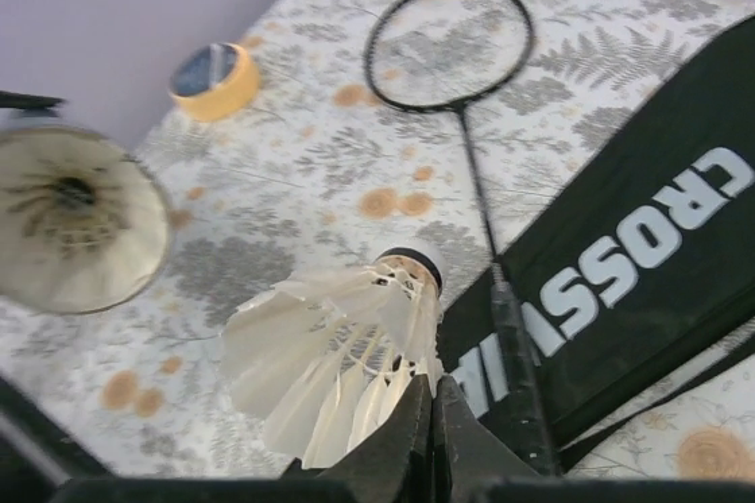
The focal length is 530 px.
Input: Suppose we store range-from-camera for the yellow-rimmed tape roll at pixel (217,81) and the white shuttlecock at pixel (325,351). Which gets the minimum of the two ranges, the yellow-rimmed tape roll at pixel (217,81) or the white shuttlecock at pixel (325,351)?
Output: The white shuttlecock
Input: Assuming identical actual sizes, which would cover more pixels: the white shuttlecock at pixel (325,351) or the yellow-rimmed tape roll at pixel (217,81)?
Output: The white shuttlecock
